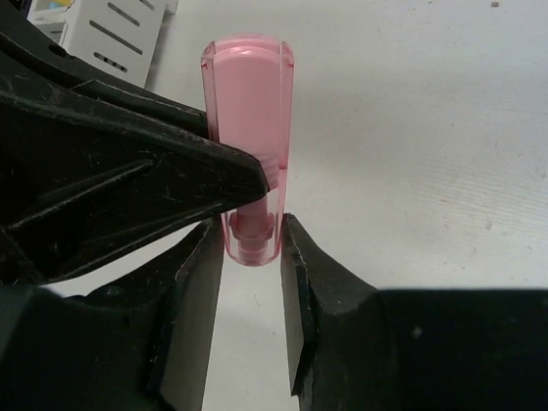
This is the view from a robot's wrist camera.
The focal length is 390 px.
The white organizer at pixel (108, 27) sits four hundred six millimetres from the gripper's fingertips.
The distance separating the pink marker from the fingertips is sixty-three millimetres.
